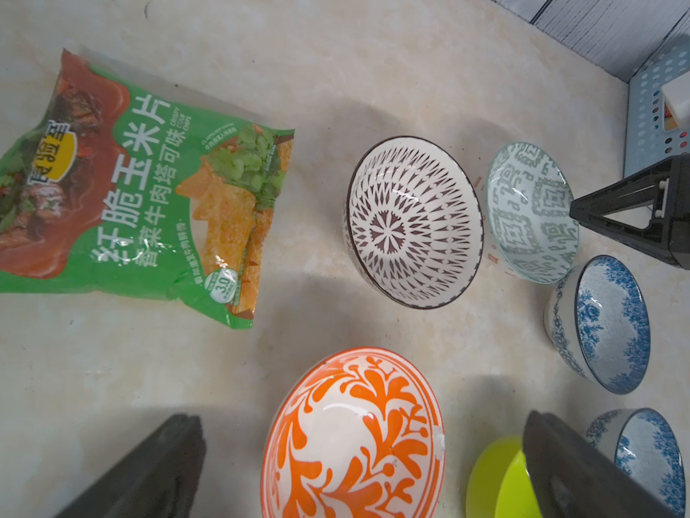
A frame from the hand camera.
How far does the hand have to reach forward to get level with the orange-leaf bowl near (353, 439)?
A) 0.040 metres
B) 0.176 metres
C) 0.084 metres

C)

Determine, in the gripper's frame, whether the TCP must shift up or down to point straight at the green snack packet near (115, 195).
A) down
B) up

B)

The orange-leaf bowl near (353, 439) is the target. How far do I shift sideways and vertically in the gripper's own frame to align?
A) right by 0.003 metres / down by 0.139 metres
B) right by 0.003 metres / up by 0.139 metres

A)

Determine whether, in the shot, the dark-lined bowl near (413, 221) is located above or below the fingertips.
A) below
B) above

B)

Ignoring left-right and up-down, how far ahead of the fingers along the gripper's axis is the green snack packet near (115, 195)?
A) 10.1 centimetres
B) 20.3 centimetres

A)

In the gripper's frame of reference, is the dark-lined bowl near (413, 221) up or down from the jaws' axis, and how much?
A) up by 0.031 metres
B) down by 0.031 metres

B)

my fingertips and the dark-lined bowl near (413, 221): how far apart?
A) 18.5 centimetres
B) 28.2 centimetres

A)

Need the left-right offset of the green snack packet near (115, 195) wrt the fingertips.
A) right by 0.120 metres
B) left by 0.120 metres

B)

